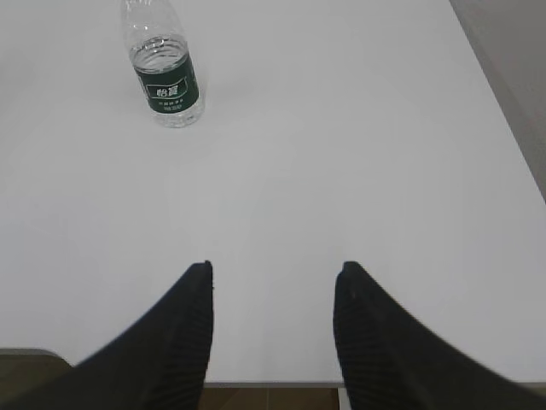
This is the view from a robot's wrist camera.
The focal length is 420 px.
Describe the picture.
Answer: A clear bottle with a dark green label stands near the far left of a mostly empty white surface, with two dark gripper fingers reaching in from the bottom.
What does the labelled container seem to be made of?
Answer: Clear plastic
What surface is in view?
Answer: It is a plain, smooth white tabletop.
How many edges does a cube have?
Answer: A cube has twelve edges.
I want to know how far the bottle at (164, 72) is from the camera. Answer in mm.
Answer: 417
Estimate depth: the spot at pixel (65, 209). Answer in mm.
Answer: 412
